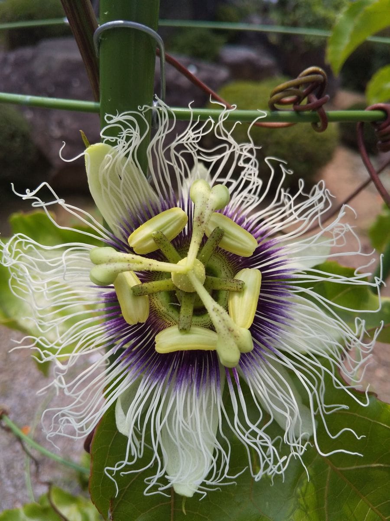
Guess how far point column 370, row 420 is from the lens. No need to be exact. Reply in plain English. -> The camera is separated from point column 370, row 420 by 13 cm.
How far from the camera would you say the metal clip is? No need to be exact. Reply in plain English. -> The metal clip is at a depth of 11 cm.
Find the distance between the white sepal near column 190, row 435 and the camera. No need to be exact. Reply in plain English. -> In camera coordinates, the white sepal near column 190, row 435 has a depth of 12 cm.
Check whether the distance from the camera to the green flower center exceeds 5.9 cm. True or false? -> true
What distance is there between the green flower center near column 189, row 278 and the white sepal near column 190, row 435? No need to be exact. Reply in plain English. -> Straight-line distance, the green flower center near column 189, row 278 to the white sepal near column 190, row 435: 3 cm.
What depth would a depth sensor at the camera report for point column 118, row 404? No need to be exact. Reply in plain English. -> By my estimate, point column 118, row 404 is 12 cm from the camera.
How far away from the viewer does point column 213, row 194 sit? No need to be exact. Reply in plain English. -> By my estimate, point column 213, row 194 is 12 cm from the camera.
